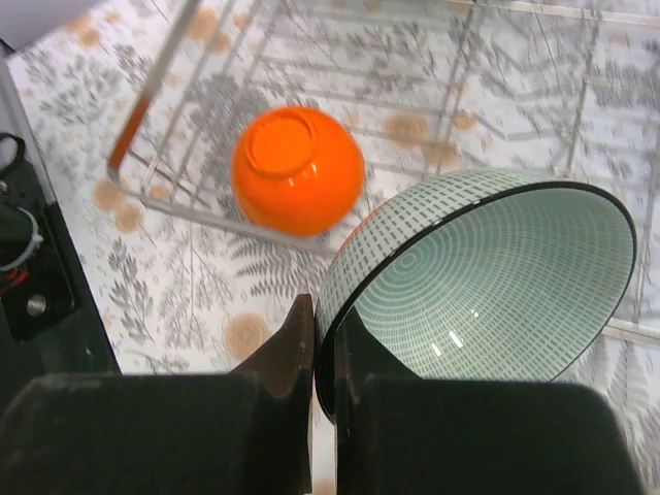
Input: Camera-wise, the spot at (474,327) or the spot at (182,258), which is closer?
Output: spot at (474,327)
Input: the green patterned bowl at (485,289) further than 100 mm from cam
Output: yes
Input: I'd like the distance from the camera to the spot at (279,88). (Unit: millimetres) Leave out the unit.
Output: 418
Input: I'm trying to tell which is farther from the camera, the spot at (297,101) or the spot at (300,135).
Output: spot at (297,101)
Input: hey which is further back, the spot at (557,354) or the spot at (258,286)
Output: spot at (258,286)
